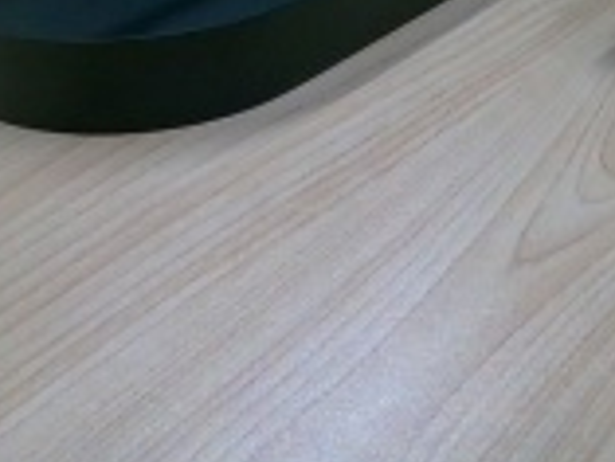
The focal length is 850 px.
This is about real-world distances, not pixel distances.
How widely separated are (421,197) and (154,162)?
0.245ft

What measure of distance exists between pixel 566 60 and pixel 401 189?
88 millimetres

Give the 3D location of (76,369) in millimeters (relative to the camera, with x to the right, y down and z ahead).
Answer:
(-50, 30, 181)

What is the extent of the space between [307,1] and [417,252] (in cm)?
9.1

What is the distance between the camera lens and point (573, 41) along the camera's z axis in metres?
0.29

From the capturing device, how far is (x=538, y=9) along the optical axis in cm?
30.9

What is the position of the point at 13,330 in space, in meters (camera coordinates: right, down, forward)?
(-0.068, 0.023, 0.190)

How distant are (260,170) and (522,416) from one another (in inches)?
3.93

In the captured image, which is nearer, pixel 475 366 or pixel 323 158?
pixel 475 366

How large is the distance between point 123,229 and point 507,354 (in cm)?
9.9

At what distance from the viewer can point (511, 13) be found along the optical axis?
0.31 metres

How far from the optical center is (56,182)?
0.23 meters

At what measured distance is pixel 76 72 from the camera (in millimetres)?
238

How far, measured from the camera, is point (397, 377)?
0.18 metres

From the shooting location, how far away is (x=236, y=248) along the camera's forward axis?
0.694 feet

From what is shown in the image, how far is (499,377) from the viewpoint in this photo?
18.1 centimetres

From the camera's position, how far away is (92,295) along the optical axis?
0.20m

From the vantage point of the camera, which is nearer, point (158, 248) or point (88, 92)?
point (158, 248)

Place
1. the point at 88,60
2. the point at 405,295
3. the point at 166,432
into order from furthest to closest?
the point at 88,60
the point at 405,295
the point at 166,432

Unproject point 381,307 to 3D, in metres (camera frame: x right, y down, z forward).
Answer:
(0.016, 0.017, 0.196)

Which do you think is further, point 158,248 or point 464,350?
point 158,248

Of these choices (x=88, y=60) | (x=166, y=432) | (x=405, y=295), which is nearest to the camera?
(x=166, y=432)

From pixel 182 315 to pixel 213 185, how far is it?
0.160ft
